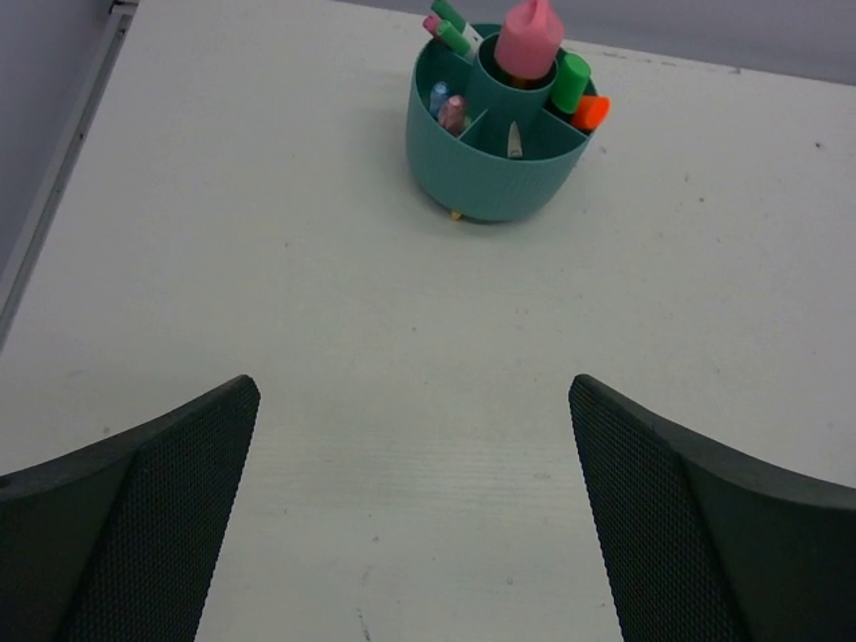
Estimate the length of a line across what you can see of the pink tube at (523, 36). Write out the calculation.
Real size ≈ 4.0 cm
Opposite edges: (502, 29), (558, 48)
Size in pixels = √((558 - 502)² + (48 - 29)²) = 59 px
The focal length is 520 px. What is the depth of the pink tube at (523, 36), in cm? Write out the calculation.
Distance from the camera = focal length × real size / size in pixels = 520 × 4.0 / 59 = 35.3 cm
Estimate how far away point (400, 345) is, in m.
0.401
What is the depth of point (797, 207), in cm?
53.0
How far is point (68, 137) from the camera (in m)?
0.440
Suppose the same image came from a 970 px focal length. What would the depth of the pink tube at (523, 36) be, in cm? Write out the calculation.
Distance from the camera = focal length × real size / size in pixels = 970 × 4.0 / 59 = 65.8 cm
